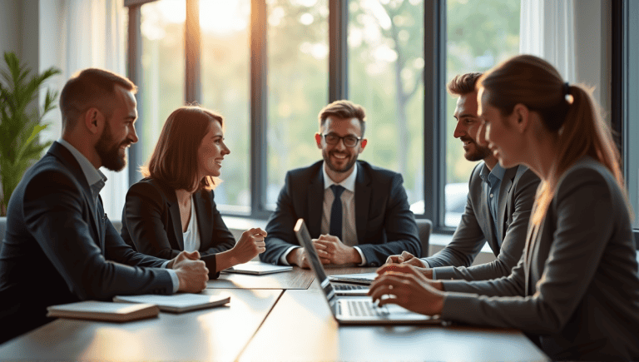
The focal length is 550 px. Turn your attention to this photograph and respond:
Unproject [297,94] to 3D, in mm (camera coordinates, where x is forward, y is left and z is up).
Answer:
(5016, 203, 796)

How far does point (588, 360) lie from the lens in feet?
4.25

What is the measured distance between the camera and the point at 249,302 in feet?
5.58

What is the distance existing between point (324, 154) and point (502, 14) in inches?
69.0

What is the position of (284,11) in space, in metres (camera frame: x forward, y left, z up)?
(4.97, 0.31, 1.55)

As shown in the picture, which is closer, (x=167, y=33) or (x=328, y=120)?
(x=328, y=120)

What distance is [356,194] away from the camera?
3.00 meters

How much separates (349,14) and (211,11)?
65.2 inches

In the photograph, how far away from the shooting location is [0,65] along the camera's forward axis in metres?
5.43

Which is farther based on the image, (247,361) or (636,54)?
(636,54)

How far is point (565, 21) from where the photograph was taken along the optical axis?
307 cm

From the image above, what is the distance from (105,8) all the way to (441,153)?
3.74m

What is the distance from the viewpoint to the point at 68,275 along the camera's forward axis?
5.24 feet

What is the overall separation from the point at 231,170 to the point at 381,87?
1.84 meters

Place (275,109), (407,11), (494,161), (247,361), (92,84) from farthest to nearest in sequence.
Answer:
(275,109) > (407,11) > (494,161) > (92,84) > (247,361)

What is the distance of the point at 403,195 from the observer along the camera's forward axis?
3041mm

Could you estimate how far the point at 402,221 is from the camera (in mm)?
2908

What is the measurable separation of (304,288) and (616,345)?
1006mm

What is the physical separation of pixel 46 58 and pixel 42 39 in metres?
0.19

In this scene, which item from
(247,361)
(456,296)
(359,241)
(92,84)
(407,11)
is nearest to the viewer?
(247,361)

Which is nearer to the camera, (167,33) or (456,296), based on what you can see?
(456,296)

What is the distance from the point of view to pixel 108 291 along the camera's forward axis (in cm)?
159

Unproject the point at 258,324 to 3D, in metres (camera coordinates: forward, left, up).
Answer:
(1.43, 0.16, -0.38)
